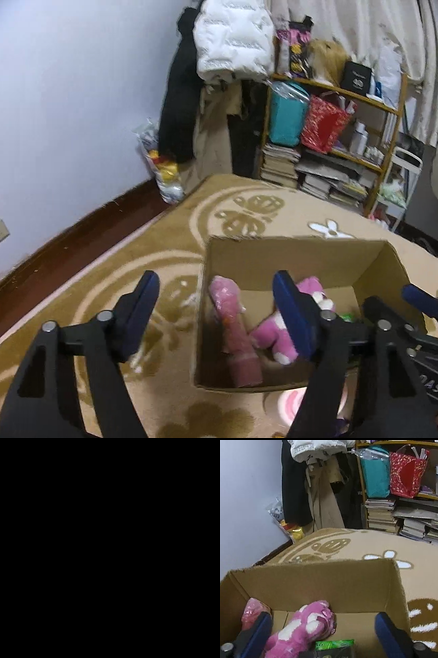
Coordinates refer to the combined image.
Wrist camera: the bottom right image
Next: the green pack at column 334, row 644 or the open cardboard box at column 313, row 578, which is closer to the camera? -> The green pack
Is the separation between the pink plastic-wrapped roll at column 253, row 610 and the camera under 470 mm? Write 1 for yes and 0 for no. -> 1
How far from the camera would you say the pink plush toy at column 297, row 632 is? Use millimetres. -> 180 mm
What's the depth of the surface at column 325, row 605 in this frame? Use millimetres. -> 219 mm
